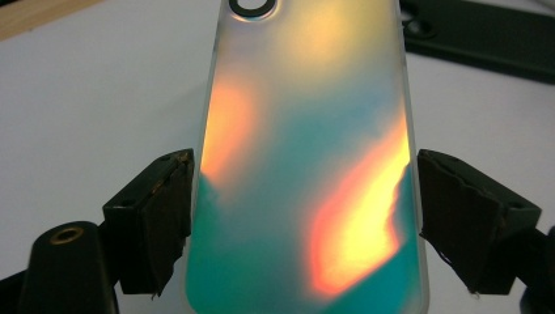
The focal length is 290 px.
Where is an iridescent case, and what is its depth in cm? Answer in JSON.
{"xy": [305, 244], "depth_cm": 8.4}
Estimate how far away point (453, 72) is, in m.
0.217
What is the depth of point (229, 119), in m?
0.099
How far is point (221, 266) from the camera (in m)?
0.085
